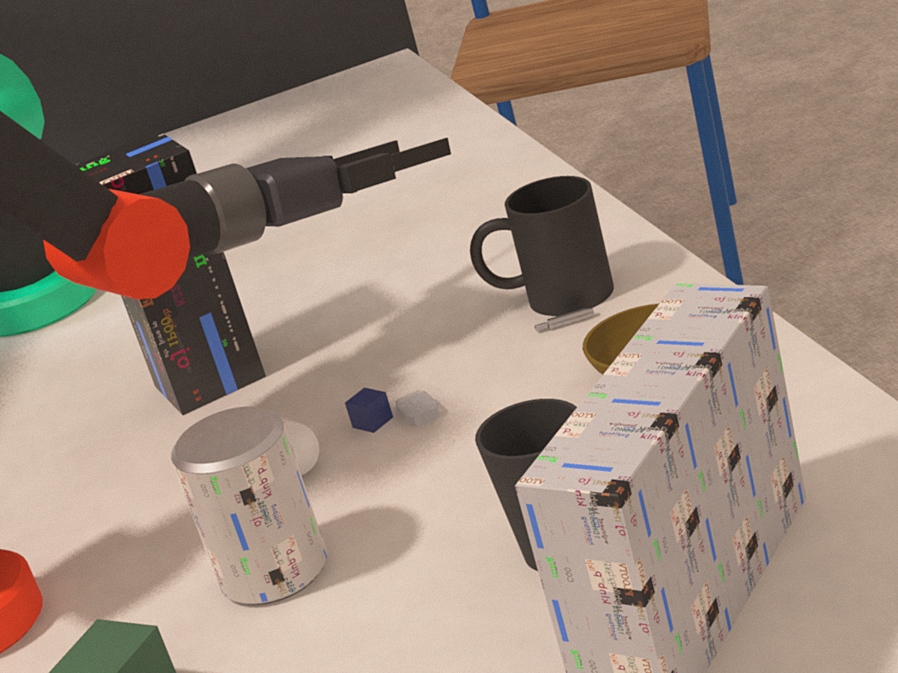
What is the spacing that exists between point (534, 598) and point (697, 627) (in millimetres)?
138

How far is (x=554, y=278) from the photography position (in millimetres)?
1329

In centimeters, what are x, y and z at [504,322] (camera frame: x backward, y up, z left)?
(-135.9, 1.1, -4.4)

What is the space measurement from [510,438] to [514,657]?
142mm

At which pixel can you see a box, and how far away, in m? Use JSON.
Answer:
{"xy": [667, 487], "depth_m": 0.878}

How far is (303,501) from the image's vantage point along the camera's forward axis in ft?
3.565

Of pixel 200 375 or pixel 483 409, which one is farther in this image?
pixel 200 375

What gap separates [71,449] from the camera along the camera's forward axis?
135.1cm

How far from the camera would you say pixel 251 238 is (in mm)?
1256

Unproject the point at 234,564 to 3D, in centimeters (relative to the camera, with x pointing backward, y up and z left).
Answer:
(-107.7, -14.4, 13.6)

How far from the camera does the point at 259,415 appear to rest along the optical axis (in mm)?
1084

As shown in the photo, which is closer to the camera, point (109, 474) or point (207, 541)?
point (207, 541)

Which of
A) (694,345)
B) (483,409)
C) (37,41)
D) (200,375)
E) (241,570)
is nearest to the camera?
(694,345)

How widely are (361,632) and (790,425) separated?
290 mm

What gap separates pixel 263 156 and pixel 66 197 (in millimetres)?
720

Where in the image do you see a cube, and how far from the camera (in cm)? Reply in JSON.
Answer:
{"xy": [369, 410], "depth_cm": 124.7}

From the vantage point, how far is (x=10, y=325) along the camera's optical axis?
157.1 cm

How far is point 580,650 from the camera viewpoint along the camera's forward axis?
35.52 inches

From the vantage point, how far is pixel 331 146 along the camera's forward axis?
1819 mm
